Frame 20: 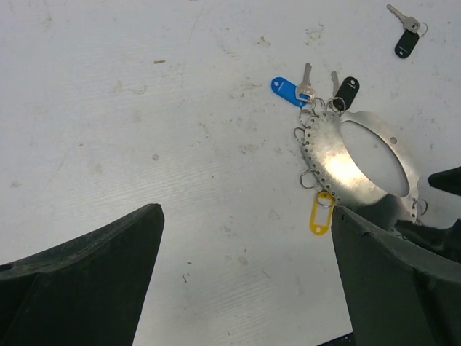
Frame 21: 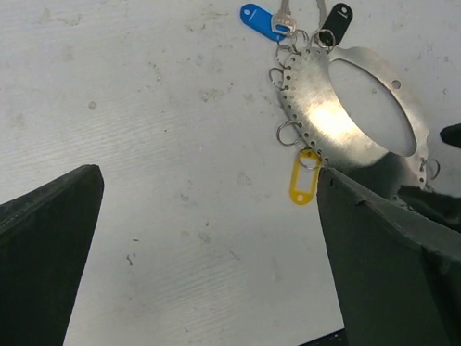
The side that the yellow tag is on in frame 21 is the right.
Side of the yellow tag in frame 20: right.
